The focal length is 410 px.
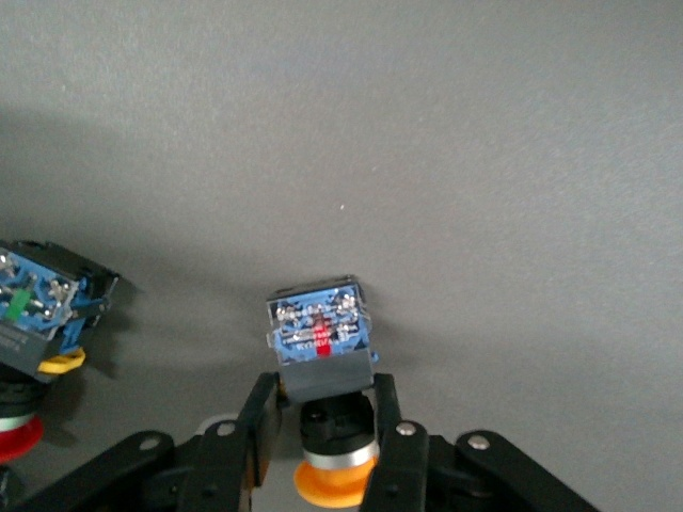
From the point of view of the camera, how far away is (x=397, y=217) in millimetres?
172

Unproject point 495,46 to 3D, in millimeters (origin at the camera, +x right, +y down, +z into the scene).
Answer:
(62, -86, 167)

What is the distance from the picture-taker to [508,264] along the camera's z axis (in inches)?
6.84

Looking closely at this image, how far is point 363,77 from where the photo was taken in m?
0.17

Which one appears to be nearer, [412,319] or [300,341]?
[300,341]

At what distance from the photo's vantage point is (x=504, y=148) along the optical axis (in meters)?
0.17

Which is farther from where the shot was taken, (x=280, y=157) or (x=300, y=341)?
(x=280, y=157)

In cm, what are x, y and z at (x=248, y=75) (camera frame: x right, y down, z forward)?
(-3.9, -7.4, 16.7)

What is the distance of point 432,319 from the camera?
0.17m

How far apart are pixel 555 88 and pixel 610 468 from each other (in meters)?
0.17

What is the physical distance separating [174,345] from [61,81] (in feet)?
0.39

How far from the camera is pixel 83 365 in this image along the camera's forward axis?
6.95 inches

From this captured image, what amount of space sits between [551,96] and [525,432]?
144 mm

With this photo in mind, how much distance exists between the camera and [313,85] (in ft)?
0.55

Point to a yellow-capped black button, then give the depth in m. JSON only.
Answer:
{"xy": [327, 368], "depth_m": 0.144}

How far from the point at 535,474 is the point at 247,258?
0.413 ft

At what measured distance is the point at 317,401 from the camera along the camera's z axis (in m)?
0.15
